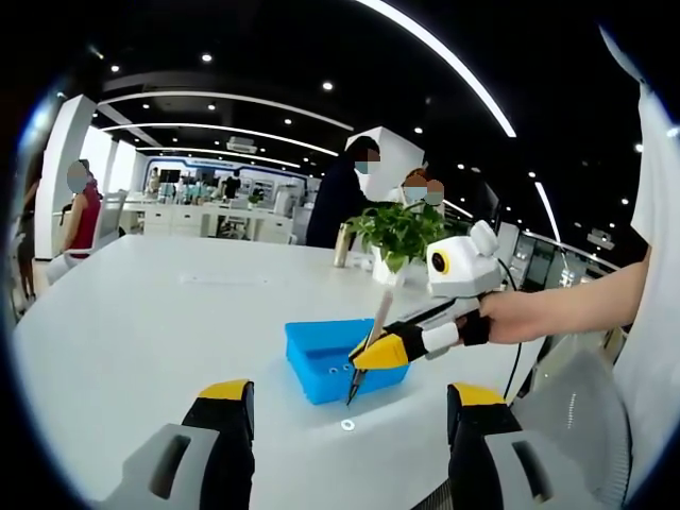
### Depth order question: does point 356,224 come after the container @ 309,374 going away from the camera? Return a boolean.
true

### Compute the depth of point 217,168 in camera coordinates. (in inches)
155.1

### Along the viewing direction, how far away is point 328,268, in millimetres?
879

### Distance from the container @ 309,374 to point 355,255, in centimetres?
106.7

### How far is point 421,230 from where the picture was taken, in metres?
0.732

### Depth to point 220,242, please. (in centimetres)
87.8

